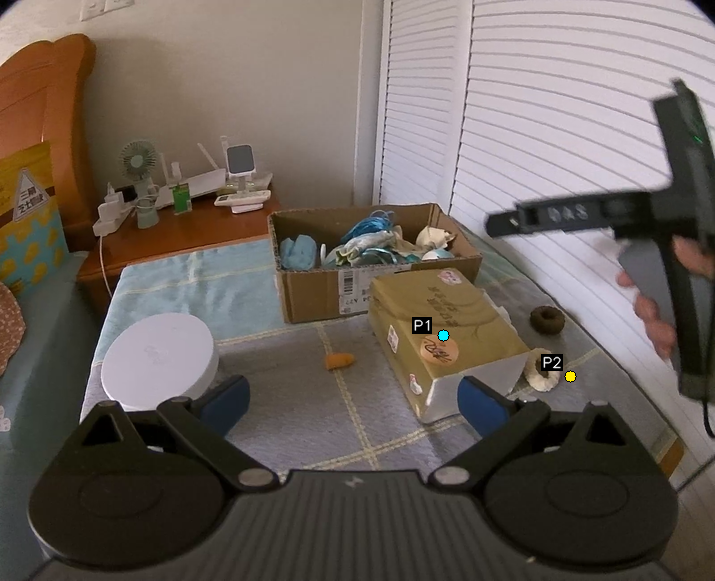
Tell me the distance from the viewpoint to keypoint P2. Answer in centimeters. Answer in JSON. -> {"value_cm": 28.9}
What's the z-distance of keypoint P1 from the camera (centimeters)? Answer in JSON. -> {"value_cm": 25.3}
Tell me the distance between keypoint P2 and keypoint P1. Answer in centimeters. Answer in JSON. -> {"value_cm": 17.0}
